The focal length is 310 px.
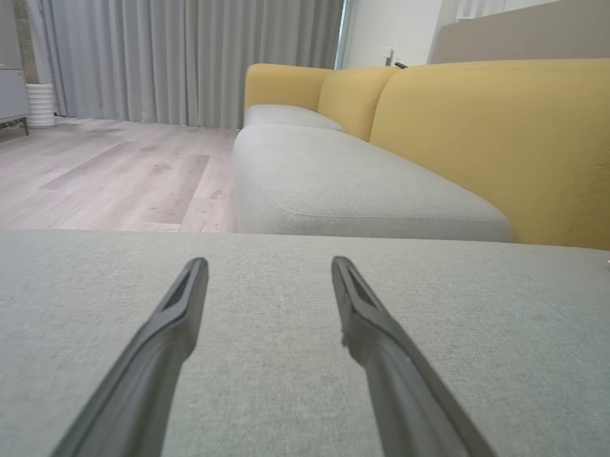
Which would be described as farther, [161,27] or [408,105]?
[161,27]

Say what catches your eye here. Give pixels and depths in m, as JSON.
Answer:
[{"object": "yellow backrest", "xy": [528, 139], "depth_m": 0.748}]

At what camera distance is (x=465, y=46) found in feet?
4.744

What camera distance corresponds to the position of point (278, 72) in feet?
8.307

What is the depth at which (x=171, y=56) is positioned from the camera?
9.906 ft

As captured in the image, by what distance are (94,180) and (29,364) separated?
1615 millimetres

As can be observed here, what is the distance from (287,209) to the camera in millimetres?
592

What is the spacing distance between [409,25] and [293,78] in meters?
0.947

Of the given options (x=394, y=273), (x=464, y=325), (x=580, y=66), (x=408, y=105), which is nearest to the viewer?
(x=464, y=325)

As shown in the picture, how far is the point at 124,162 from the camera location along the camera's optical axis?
5.924 ft

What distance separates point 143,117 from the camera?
319.5 cm

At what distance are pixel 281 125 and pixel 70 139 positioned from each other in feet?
6.202

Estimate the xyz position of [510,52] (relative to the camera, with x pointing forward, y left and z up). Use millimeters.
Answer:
(1206, -742, 637)

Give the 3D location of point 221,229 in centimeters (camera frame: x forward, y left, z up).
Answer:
(117.8, 32.5, -0.3)

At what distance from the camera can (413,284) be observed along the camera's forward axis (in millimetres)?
310

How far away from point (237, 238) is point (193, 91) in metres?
3.358

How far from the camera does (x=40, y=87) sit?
228.6 centimetres

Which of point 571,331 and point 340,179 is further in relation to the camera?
point 340,179
